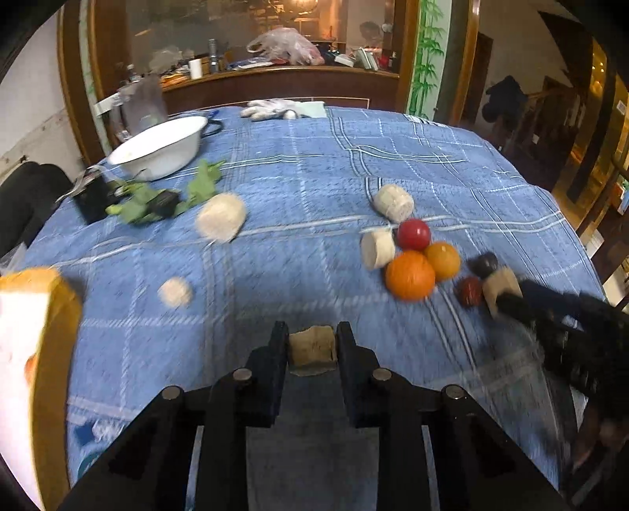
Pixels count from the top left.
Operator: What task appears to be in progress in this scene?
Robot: Picking up small items from a table
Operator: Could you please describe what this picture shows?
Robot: A black two-jawed gripper holds a pale tan chunk above a table covered with a blue plaid cloth, on which there are similar chunks, small round red, orange and dark items, green leaves and a white bowl.
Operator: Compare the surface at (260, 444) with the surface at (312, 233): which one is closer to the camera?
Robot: surface at (260, 444)
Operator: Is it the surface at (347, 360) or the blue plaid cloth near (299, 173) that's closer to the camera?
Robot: surface at (347, 360)
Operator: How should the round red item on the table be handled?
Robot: It should be grasped gently, with light pressure, to avoid crushing or bruising it.
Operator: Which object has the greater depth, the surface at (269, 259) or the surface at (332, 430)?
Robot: surface at (269, 259)
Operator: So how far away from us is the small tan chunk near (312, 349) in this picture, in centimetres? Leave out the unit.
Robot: 10.5
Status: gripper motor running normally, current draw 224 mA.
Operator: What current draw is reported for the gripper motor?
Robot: The reported current draw of the gripper motor is 224 mA.
